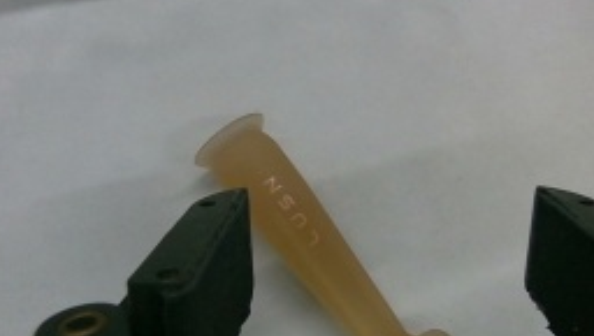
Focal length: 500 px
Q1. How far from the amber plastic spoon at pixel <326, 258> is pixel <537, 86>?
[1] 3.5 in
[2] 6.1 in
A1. [1] 3.5 in

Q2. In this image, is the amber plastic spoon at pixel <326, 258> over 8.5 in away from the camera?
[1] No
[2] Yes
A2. [1] No

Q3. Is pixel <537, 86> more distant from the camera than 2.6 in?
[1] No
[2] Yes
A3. [2] Yes

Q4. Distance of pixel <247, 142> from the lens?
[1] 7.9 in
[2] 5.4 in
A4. [2] 5.4 in

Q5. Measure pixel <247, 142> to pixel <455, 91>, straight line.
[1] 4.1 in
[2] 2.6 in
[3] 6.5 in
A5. [2] 2.6 in

